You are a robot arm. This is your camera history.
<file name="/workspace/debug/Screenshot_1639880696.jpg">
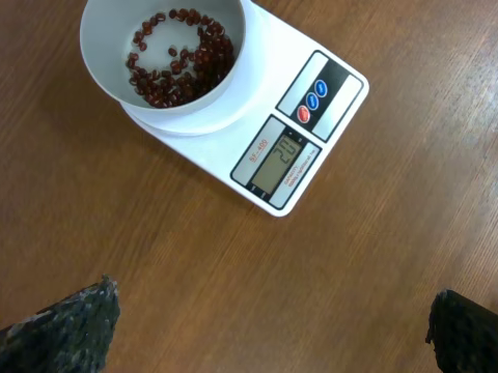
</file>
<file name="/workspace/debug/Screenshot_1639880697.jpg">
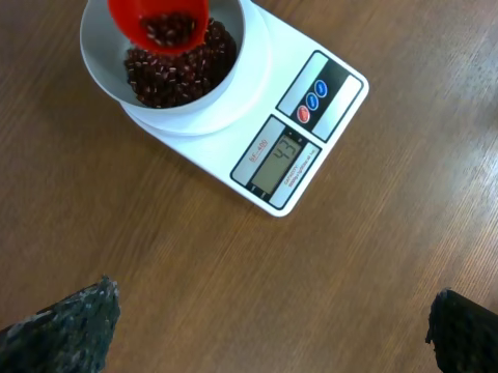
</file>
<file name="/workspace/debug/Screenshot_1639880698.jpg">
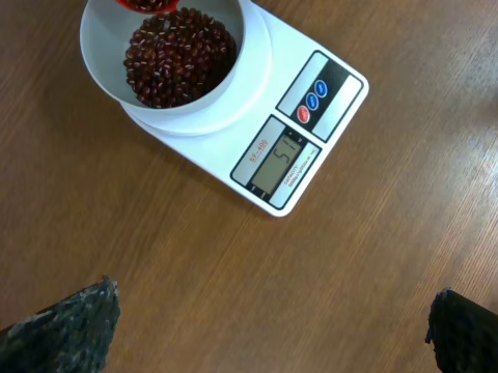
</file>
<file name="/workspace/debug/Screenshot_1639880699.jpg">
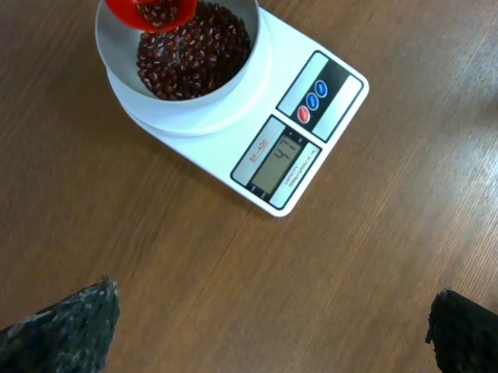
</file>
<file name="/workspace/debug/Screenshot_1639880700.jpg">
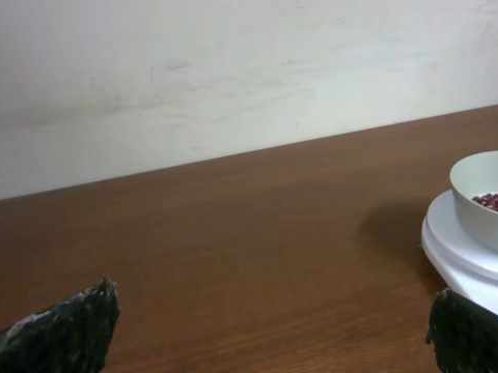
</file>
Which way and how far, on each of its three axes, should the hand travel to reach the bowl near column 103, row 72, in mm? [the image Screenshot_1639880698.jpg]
Reaching the bowl near column 103, row 72 means the fingers travel 132 mm left, 40 mm up and 192 mm forward.
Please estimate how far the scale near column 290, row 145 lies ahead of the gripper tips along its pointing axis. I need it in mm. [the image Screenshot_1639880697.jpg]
In the gripper's forward direction, the gap from the tips to the scale near column 290, row 145 measures 216 mm.
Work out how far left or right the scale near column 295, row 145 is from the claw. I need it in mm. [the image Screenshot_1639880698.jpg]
Seen from the wrist camera, the scale near column 295, row 145 is offset from the fingertips by 14 mm right.
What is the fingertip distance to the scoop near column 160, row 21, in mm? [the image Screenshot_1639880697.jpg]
The Euclidean distance from the gripper fingertips to the scoop near column 160, row 21 is 203 mm.
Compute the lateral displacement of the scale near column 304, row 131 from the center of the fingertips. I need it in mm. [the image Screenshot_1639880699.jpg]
The left-right offset of the scale near column 304, row 131 with respect to the end effector is 22 mm right.
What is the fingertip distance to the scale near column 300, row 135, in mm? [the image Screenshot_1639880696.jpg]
The gap from the gripper tips to the scale near column 300, row 135 is around 222 mm.
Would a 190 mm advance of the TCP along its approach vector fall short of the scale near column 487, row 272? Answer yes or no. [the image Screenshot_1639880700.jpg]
no
